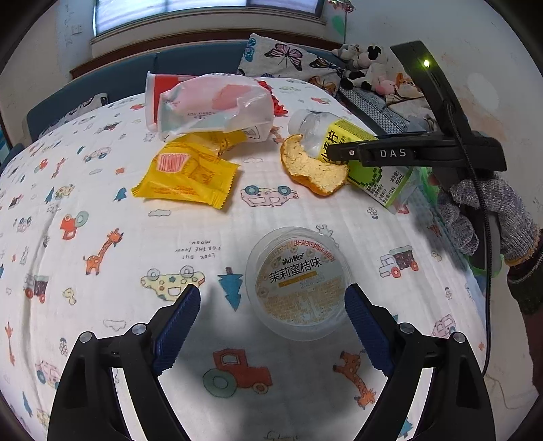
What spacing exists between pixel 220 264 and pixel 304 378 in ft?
0.337

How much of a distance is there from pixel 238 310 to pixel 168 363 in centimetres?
7.4

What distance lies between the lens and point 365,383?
0.111 meters

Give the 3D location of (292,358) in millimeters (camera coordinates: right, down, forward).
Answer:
(14, 85, 120)

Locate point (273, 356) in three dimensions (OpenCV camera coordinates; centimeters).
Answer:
(0.2, 8.3, 12.0)

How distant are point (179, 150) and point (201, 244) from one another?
3.75 inches

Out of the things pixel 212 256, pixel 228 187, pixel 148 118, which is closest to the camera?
pixel 212 256

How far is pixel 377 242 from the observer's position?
0.183 m

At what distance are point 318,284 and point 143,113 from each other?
15.31 inches

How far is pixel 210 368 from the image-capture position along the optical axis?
11.0 centimetres

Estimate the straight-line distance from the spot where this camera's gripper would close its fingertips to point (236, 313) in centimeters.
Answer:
3.2

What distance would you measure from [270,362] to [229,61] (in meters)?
1.255

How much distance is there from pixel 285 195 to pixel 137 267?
148mm

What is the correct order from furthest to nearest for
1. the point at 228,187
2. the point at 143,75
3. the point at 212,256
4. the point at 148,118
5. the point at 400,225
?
the point at 143,75, the point at 148,118, the point at 400,225, the point at 228,187, the point at 212,256

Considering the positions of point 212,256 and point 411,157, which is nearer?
point 411,157

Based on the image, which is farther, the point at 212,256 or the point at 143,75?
the point at 143,75

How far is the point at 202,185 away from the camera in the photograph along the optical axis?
0.164 m

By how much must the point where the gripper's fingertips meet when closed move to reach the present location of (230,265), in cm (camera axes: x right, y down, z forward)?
(-3.0, -0.9, 2.3)

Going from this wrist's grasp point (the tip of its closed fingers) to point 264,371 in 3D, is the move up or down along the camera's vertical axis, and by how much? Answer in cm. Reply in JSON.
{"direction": "down", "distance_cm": 5.7}

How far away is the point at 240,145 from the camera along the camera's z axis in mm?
237

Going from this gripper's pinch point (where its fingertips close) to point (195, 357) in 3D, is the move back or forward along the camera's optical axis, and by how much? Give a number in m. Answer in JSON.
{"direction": "back", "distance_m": 0.018}

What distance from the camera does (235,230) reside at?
0.559 feet

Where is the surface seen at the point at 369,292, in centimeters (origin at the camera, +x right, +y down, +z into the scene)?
(8.0, 5.1, 15.3)

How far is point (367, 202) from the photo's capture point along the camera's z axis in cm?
21.1

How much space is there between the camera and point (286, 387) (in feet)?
0.355

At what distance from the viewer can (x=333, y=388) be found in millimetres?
109
